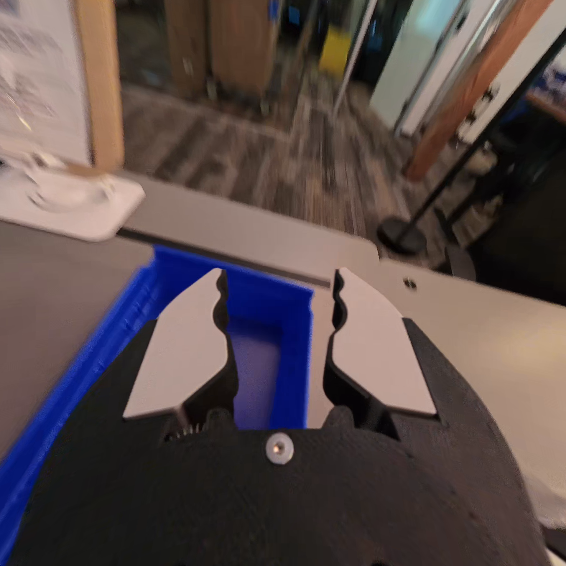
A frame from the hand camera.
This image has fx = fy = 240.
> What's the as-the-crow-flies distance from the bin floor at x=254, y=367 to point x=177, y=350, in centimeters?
28.1 centimeters.
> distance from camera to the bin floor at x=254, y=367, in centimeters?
34.0 centimeters.
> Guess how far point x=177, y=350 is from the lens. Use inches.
3.1 inches.
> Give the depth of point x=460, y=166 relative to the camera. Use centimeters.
139.9 centimeters.
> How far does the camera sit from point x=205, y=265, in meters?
0.310 meters.
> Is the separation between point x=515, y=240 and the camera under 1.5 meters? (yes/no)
Yes.
